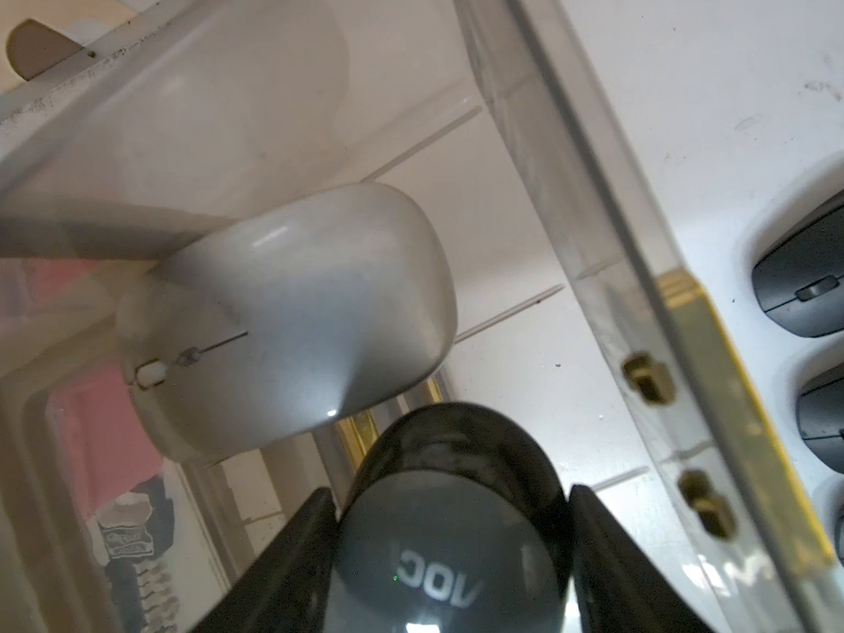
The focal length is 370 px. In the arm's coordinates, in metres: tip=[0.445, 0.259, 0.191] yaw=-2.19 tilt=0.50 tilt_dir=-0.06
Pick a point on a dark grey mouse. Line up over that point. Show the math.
Dark grey mouse: pixel (454, 576)
Going straight down, the gripper lands at: (446, 512)
Offset right in the image ~ 0.007 m
Offset up in the image ~ -0.001 m
Image right, in the arm's axes = (cos(yaw), sin(yaw)) = (cos(-2.19), sin(-2.19)) = (-0.580, -0.814)
Image up, in the arm's axes = (-sin(yaw), cos(yaw)) = (0.814, -0.580)
Move = offset right * image right + offset up * image up = 0.007 * (-0.580, -0.814) + (-0.001) * (0.814, -0.580) = (-0.005, -0.005) m
Target = tip + move = (0.445, 0.259) + (-0.005, -0.005) = (0.440, 0.254) m
Length of the move = sqrt((-0.005)**2 + (-0.005)**2) = 0.007 m
Lined up already (within 0.02 m)? 0.007 < 0.02, so yes
